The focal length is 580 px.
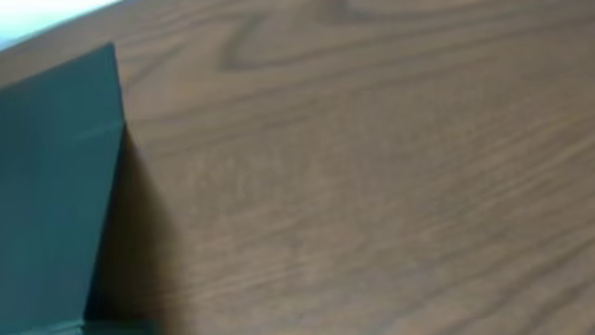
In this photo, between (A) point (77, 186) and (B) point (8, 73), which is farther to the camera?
(B) point (8, 73)

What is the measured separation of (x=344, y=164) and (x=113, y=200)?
0.175 m

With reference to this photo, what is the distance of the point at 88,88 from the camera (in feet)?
1.657

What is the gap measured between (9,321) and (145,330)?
9.2 centimetres

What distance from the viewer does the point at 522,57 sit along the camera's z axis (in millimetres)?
394

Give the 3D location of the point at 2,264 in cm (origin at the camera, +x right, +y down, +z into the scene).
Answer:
(-22.0, 7.3, 42.8)

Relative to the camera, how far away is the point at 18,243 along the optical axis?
43.6 cm

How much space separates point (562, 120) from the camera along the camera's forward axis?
37.7 centimetres

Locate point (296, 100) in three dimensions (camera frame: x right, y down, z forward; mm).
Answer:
(-1, -50, 440)

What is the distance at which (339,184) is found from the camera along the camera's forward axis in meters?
0.415

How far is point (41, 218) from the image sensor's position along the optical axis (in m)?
0.444

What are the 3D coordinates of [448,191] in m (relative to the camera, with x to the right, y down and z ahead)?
(0.102, 0.016, 0.390)

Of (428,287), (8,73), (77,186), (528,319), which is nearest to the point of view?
(528,319)

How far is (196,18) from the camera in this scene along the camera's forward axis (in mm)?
486

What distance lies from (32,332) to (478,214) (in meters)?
0.302

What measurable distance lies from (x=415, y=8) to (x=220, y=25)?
0.159 m

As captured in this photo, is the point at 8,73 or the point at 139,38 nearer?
the point at 139,38

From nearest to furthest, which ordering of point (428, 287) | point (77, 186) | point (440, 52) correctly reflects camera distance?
point (428, 287) → point (440, 52) → point (77, 186)

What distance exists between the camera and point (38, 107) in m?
0.517

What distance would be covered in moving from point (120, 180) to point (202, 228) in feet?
0.287

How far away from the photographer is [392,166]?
1.329 ft

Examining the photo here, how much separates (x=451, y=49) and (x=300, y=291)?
20.2 centimetres

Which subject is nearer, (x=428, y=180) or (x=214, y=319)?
(x=428, y=180)
